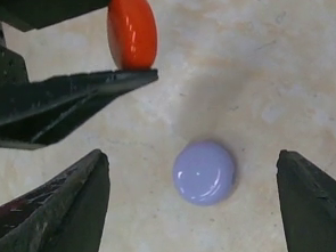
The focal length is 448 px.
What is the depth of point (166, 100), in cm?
38.3
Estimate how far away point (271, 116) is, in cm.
34.7
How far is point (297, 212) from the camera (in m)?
0.119
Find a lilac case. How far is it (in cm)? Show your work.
Position in the image: (205, 172)
Edge pixels: (204, 140), (204, 205)
Size in pixels = 205 - 140 = 65 px
Real size ≈ 4.9 cm
Depth = focal length · real size / size in pixels = 448 · 4.9 / 65 = 33.8 cm
